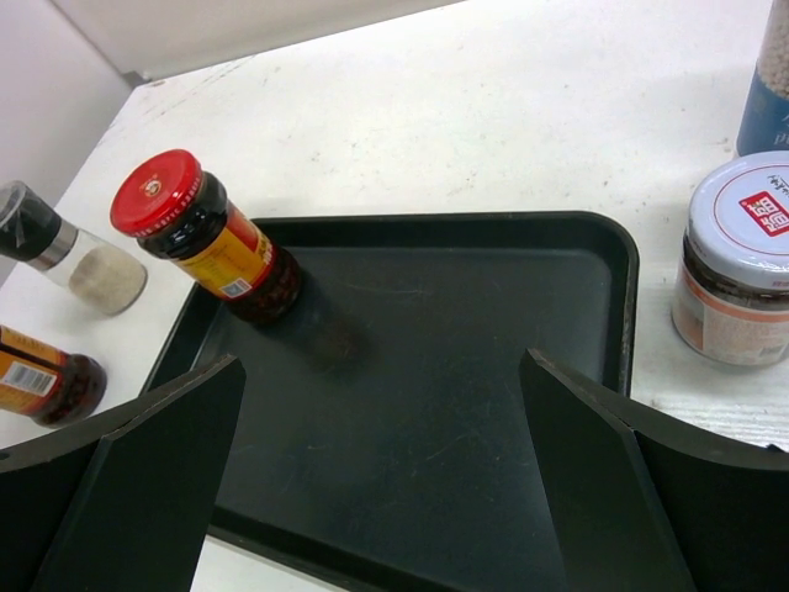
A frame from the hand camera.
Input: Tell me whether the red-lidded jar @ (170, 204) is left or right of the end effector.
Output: Left.
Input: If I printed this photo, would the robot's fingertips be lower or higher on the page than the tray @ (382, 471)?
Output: Higher.
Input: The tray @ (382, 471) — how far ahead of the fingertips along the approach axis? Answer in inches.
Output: ~1.1 in.
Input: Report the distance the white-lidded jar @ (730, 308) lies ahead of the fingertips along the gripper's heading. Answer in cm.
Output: ~4.8 cm.
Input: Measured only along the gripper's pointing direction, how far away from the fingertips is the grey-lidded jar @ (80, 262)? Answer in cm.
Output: ~22.5 cm.
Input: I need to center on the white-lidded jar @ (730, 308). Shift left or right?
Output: Right.
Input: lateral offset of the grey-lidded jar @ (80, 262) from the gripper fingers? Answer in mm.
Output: Left by 278 mm.
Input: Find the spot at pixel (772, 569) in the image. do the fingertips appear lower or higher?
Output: Higher.
